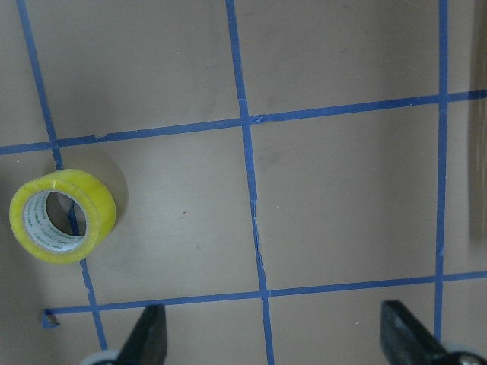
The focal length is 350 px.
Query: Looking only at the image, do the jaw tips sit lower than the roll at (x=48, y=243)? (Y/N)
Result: Y
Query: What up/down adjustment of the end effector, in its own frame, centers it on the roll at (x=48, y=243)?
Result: Down by 46 mm
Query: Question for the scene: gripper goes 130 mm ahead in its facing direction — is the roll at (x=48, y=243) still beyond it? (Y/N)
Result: Y
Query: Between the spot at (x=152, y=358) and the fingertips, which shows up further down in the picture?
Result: The spot at (x=152, y=358)
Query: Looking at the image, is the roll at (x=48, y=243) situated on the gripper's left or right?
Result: Left
